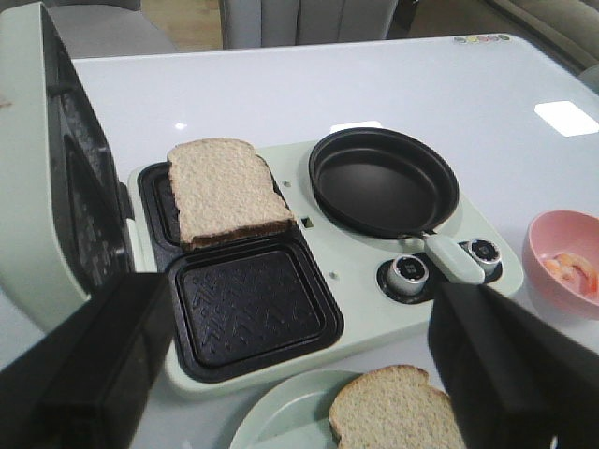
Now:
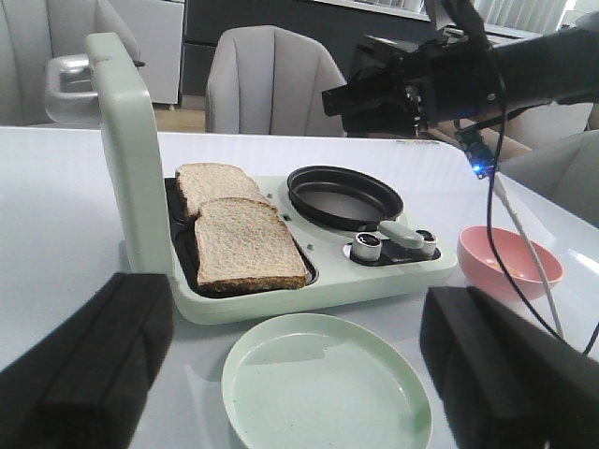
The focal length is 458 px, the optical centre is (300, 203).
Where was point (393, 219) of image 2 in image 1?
[445, 219]
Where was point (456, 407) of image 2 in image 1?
on the gripper
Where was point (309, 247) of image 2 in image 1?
[333, 276]
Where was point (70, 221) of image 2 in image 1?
hidden
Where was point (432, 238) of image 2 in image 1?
[495, 254]
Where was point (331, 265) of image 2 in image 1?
[361, 305]
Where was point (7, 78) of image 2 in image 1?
out of view
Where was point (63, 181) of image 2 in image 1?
hidden
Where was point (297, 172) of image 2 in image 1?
[322, 143]
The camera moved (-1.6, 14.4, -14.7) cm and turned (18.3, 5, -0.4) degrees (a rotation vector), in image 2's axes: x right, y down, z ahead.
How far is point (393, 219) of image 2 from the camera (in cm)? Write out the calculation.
Same point in image 1: (445, 219)
Lens distortion: small
With the camera's turn undone = (445, 219) rotated by (-18.3, -5, 0.4) degrees = (409, 371)
Disparity in y = 371 − 219 = 152 px
Pixels from centre = 371 − 203 = 168 px
Depth = (focal length × move down − pixels from centre × move ahead) ÷ disparity = (458 × 14.4 − 168 × (-14.7)) ÷ 152 = (6595.2 − (-2469.6)) ÷ 152 = 9064.8 ÷ 152 = 59.6 cm
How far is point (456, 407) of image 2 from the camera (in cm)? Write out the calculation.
Same point in image 1: it moves with the camera, so can't triangulate
Depth by eye ≈ 8.7 cm
